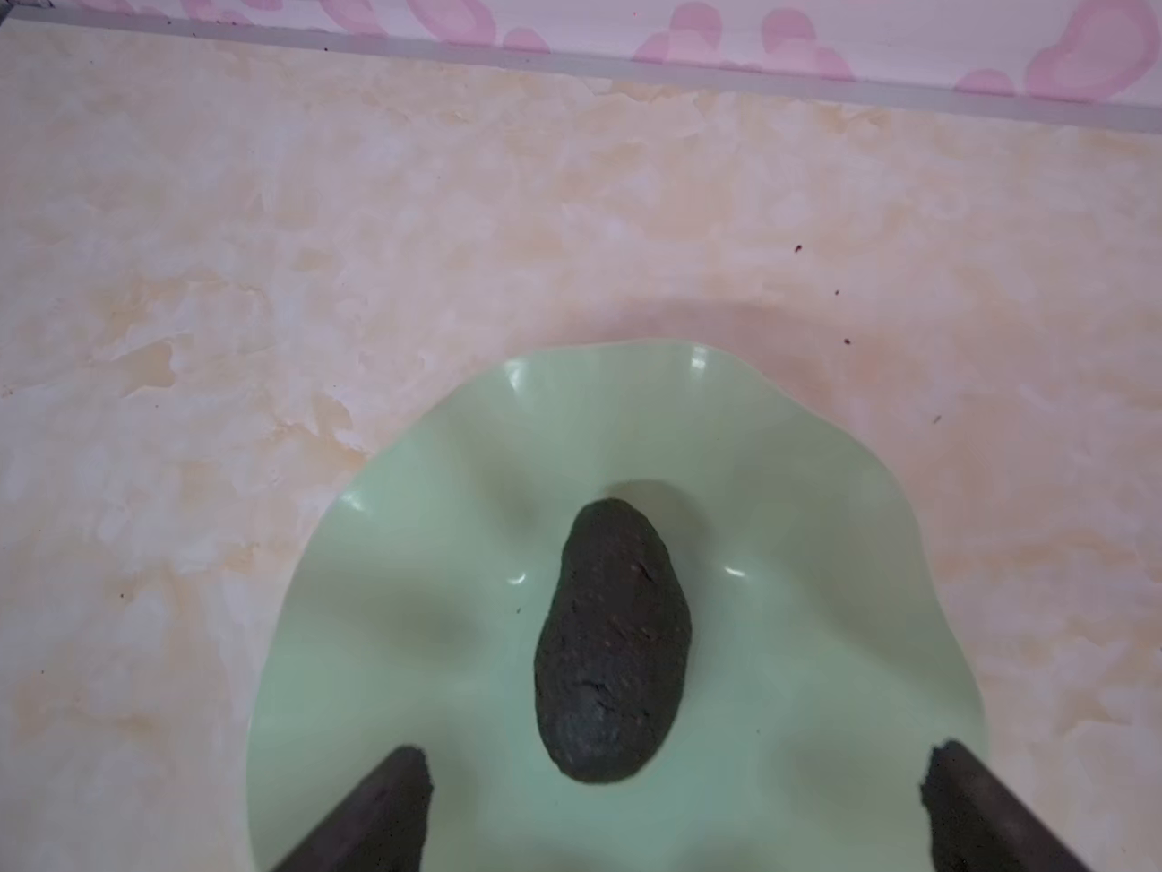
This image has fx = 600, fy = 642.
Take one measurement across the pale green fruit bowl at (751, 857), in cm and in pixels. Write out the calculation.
True size ~ 21.6 cm
Opposite edges: (269, 655), (962, 655)
Size in pixels = 962 - 269 = 693 px
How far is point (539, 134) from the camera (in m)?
0.349
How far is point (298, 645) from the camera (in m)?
0.198
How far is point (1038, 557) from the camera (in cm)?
24.5
